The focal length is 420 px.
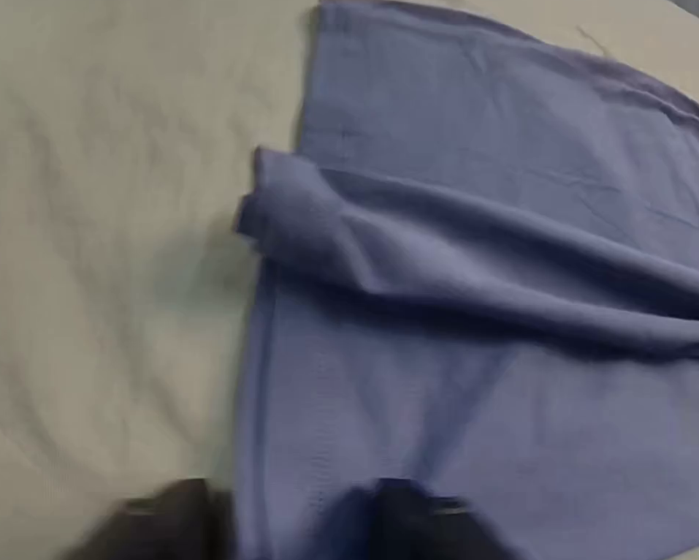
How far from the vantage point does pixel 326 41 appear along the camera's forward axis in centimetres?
22.0

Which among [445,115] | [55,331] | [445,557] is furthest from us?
[445,115]

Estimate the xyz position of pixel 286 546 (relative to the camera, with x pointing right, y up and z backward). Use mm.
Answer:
(-15, -71, -94)

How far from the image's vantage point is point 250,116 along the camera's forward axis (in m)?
0.178

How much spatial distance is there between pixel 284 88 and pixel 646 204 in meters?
0.197

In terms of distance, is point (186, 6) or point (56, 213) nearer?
point (56, 213)

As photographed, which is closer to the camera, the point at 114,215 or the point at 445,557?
the point at 445,557

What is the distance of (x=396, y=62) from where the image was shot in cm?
21.4

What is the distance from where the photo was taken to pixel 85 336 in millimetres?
118

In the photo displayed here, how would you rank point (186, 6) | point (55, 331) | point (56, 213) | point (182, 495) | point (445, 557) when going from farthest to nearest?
point (186, 6)
point (56, 213)
point (55, 331)
point (182, 495)
point (445, 557)

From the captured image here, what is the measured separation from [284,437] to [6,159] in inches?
7.63

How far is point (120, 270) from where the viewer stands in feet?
0.433

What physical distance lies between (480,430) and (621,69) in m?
0.317

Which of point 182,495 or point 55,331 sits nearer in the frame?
point 182,495

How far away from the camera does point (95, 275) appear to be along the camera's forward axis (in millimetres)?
130

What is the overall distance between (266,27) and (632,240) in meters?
0.236

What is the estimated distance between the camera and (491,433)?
0.124 meters

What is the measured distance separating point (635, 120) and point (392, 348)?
0.246m

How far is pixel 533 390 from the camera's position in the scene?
13.2cm

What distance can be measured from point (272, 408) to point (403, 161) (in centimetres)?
11.3

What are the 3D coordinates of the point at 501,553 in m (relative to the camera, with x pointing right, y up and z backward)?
(0.032, -0.052, -0.067)

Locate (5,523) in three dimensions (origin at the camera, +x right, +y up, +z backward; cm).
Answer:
(-10.5, -7.5, -8.2)

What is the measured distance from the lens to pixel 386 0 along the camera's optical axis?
264mm
